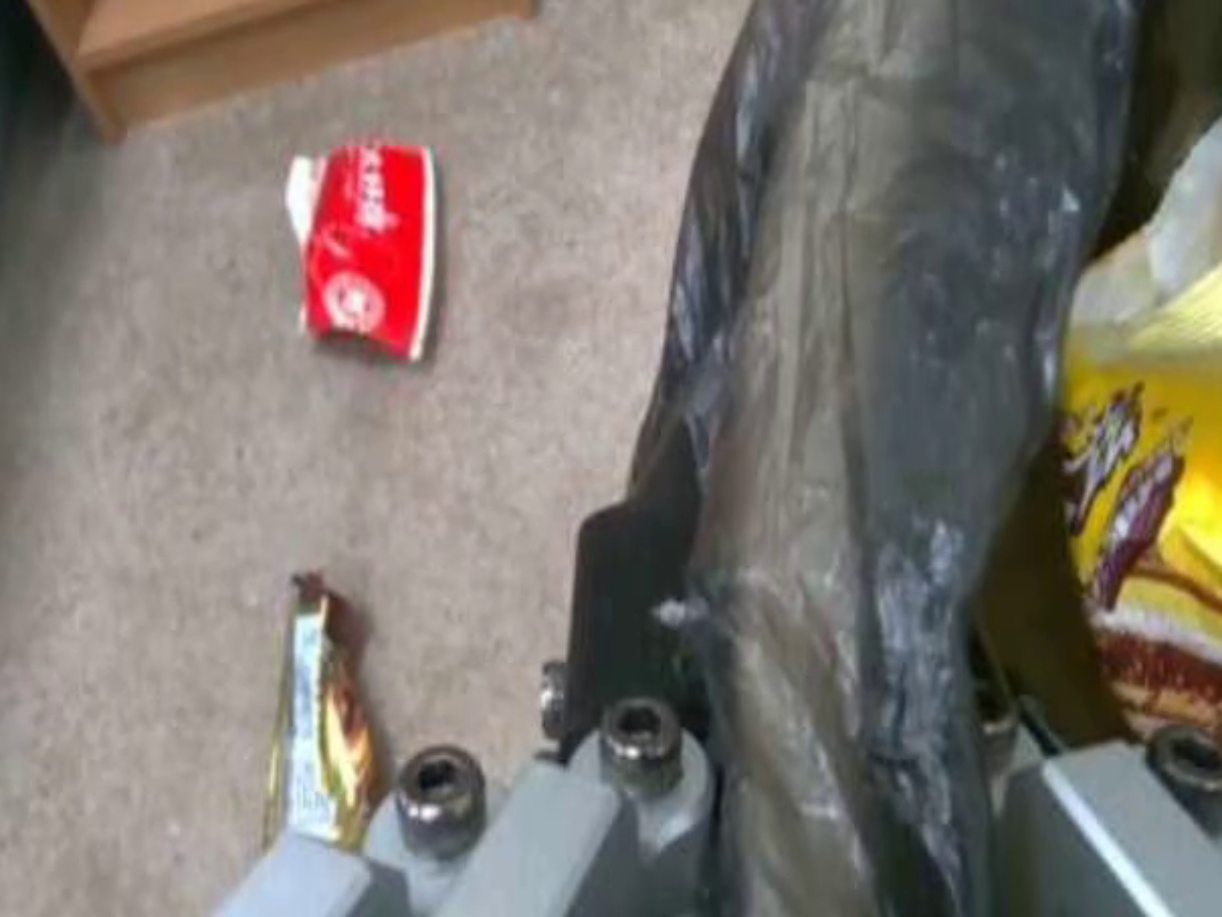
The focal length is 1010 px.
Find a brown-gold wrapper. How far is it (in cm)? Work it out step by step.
Location: (326, 754)
Edge pixels: (278, 708), (367, 716)
Apparent size = sqrt((367 - 278)^2 + (716 - 708)^2) = 89 px
Real size: about 5.3 cm
Distance = focal length * real size / apparent size = 1010 * 5.3 / 89 = 60.1 cm
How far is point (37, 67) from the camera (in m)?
0.983
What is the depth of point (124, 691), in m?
0.636
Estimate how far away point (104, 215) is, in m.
0.866
